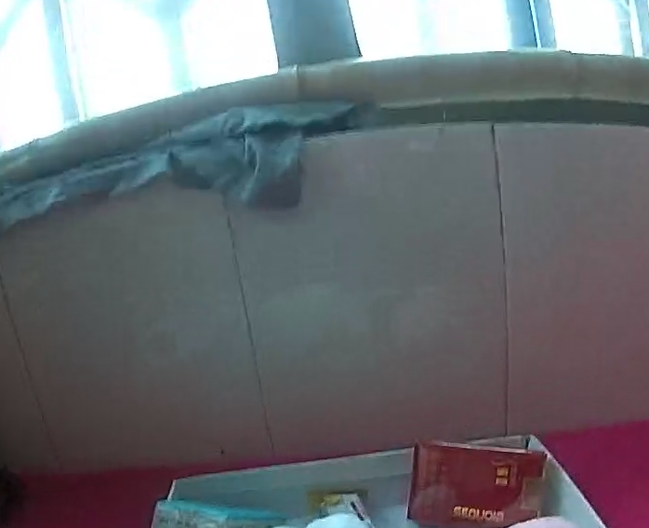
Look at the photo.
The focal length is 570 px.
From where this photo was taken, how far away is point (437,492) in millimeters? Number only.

332

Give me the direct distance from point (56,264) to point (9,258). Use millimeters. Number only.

43

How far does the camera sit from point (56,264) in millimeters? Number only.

419

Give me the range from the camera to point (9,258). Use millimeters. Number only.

417

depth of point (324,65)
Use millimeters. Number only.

420

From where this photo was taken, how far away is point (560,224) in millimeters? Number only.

411

